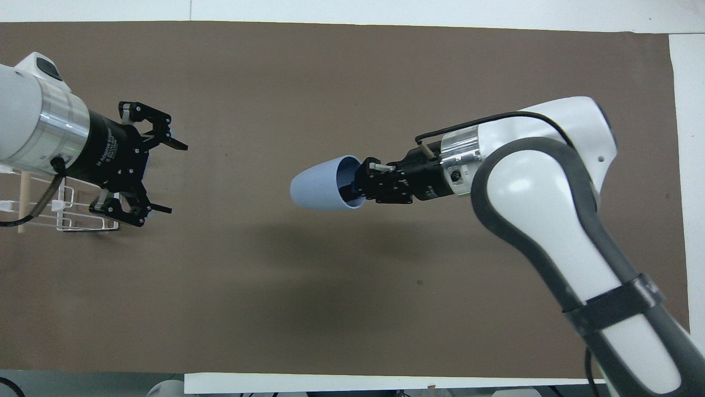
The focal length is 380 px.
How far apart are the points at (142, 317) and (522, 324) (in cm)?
83.5
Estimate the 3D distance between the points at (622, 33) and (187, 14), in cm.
102.6
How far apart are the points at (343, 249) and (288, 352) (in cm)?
25.3
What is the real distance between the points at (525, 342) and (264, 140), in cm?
73.5
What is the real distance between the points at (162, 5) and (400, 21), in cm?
56.5
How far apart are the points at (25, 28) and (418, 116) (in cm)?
95.1
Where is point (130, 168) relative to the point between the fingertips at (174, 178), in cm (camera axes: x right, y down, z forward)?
-0.9, -0.7, -9.3
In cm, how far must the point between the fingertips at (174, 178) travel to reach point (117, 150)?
13.4
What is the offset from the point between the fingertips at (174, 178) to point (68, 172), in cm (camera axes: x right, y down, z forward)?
-3.4, 0.2, -15.5
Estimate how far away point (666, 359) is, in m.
0.27
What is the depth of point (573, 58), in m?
0.88
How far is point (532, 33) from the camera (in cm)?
88.5
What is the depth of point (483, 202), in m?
0.34
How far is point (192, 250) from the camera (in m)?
0.84
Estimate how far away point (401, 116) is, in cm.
87.5
